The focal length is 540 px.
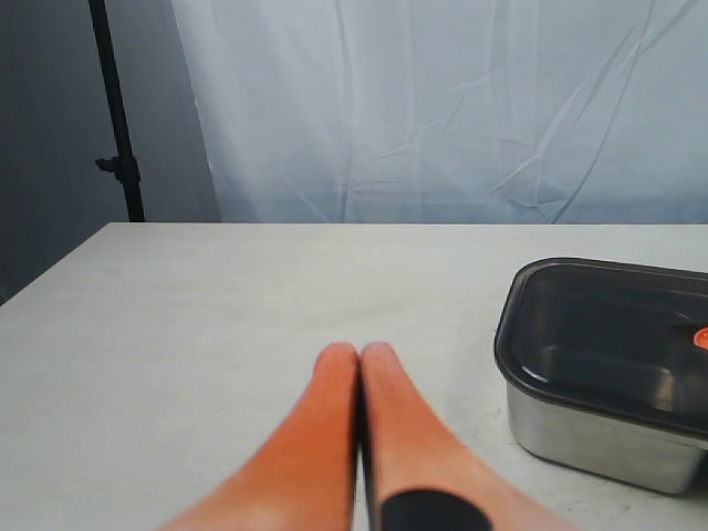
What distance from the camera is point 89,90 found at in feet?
2.629

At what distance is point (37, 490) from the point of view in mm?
363

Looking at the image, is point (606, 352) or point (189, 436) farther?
point (606, 352)

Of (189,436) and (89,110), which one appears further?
(89,110)

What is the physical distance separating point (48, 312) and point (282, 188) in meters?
0.364

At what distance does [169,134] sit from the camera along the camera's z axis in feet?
2.640

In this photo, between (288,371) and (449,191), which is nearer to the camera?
(288,371)

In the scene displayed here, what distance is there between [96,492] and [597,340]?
14.88 inches

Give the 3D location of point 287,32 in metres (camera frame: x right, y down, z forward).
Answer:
(-0.085, -0.272, 0.713)

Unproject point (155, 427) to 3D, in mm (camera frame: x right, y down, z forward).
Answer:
(-146, 139, 409)

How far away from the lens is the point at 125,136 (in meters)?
0.747

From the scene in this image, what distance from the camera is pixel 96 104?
809 millimetres

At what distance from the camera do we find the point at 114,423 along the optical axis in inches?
16.37

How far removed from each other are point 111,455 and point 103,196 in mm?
584

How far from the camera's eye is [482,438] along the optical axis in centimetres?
38.4

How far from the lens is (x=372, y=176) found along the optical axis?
795 millimetres

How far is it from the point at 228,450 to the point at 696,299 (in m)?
0.354
